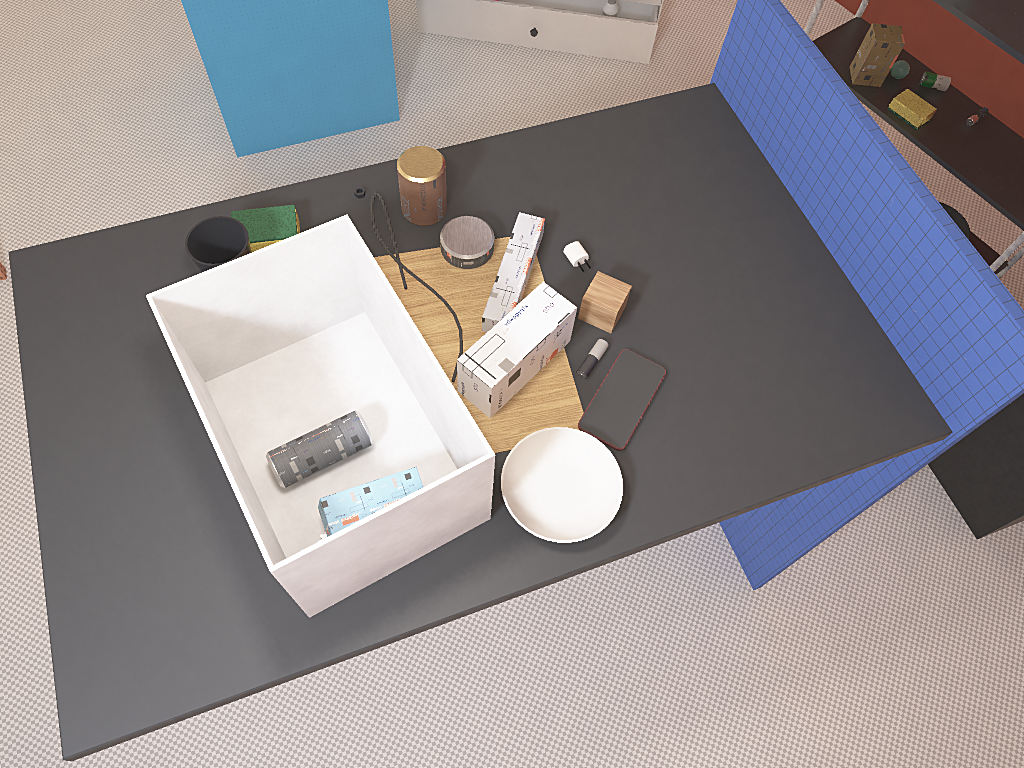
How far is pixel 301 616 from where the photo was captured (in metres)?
0.989

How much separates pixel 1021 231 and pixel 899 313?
1.790 metres

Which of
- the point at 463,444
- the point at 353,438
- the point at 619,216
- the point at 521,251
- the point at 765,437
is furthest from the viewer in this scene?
the point at 619,216

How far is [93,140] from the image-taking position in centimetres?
255.7

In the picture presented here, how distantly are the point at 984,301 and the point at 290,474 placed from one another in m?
0.931

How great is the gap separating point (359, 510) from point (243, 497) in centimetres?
15.4

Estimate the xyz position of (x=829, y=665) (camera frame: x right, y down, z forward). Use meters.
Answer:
(0.762, 0.676, 1.898)

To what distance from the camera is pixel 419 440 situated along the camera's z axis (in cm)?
110.3

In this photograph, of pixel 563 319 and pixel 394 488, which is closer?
pixel 394 488

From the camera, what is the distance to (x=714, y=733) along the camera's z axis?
1814 mm

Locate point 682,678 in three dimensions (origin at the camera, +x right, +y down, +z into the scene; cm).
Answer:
(40.3, 69.5, 186.7)

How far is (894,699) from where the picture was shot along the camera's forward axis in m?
1.868

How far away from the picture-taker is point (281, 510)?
3.433 ft

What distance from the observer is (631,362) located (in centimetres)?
117.2

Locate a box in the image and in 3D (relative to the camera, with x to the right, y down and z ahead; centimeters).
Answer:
(515, 349), at (0.5, -4.7, 107.4)

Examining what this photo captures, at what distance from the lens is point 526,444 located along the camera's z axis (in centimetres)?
108.5

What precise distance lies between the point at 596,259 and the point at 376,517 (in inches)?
24.60

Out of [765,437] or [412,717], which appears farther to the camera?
[412,717]
